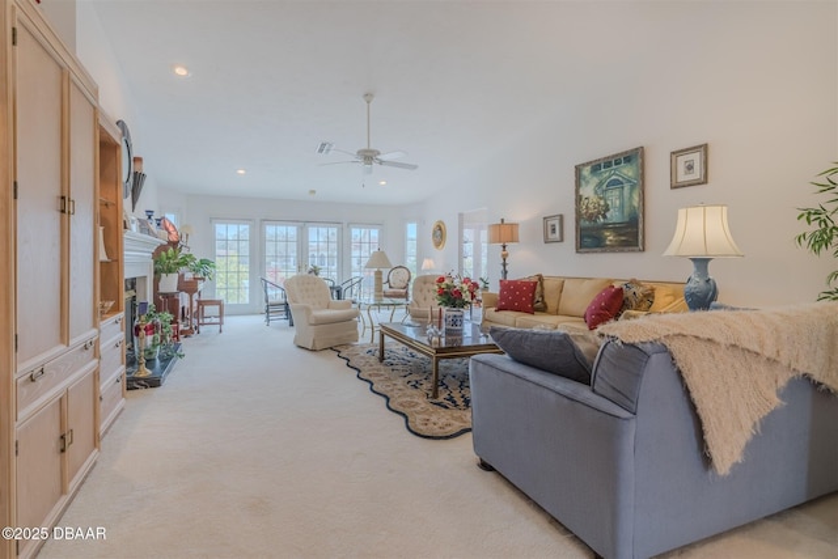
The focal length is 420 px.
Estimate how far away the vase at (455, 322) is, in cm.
390.2
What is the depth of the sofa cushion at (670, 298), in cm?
367.3
